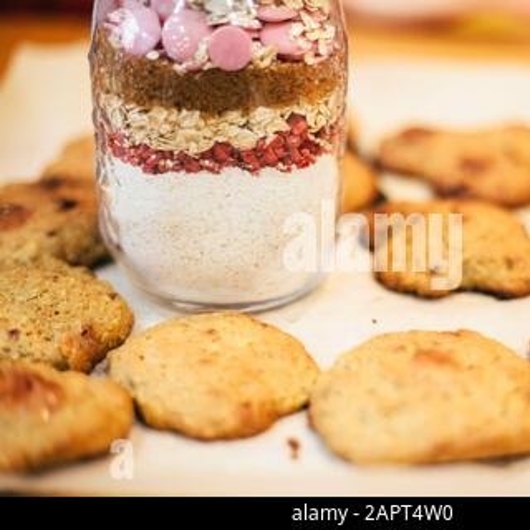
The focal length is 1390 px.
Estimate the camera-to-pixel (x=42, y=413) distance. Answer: About 17.3 inches
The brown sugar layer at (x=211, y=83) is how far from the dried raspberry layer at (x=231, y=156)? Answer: About 1.1 inches
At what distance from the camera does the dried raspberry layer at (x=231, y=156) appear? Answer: About 19.4 inches
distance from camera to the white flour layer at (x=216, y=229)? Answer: About 20.0 inches
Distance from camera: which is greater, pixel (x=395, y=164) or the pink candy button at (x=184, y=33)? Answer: Pixel (x=395, y=164)
